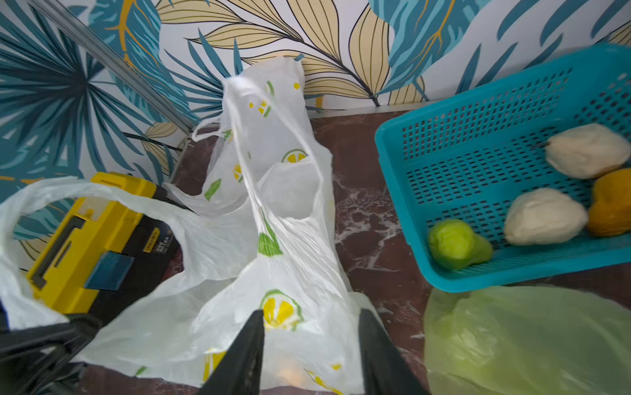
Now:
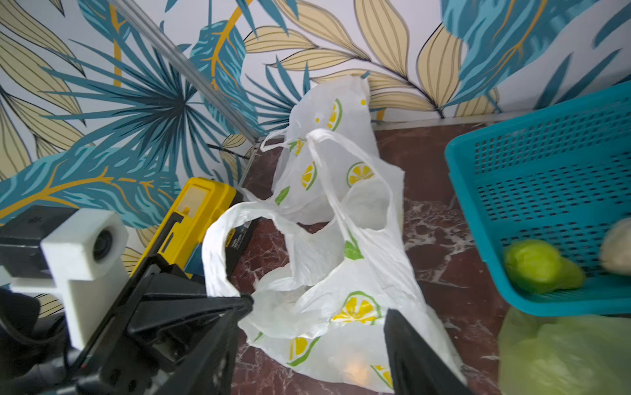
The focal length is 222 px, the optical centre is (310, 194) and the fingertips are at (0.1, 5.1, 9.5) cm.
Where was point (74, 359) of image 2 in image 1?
out of view
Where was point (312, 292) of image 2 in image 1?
[220, 297]
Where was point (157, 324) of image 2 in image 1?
out of view
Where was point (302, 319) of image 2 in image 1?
[207, 331]
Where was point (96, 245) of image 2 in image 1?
out of view
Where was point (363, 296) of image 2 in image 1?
[283, 296]
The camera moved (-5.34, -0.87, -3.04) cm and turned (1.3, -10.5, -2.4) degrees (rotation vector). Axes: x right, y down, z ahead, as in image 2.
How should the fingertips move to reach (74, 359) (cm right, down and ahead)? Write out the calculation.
Match in image 1: out of view, so can't triangulate
Depth by eye ≈ 15.4 cm
Right of the camera ≈ -16.4 cm
Down from the camera ≈ 10.7 cm
Offset = (right, down, depth) - fingertips = (-16.4, 10.7, 15.4) - (0.1, 5.1, 9.5) = (-16.5, 5.6, 5.9) cm
Is that point where the fingertips would close? no
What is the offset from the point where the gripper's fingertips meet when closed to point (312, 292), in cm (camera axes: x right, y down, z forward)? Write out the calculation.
Match in image 1: (220, 297)
Lens distortion: small
Corrected for the turn = (220, 297) rotated by (-1.3, 10.5, 2.4) degrees = (260, 294)
Disparity in x = 260 - 312 = -52 px
Pixels from centre = 260 - 310 = -50 px
Depth = (focal length × move right - pixels from centre × move ahead) / disparity = (222 × (-5.34) - (-50) × (-3.04)) / (-52) = (-1185.48 - 152) / (-52) = -1337.48 / (-52) = 25.7 cm
Right of the camera ≈ 0.3 cm
Down from the camera ≈ 10.6 cm
Offset = (right, down, depth) - fingertips = (0.3, 10.6, 25.7) - (0.1, 5.1, 9.5) = (0.2, 5.5, 16.2) cm
Is that point where the fingertips would close? no
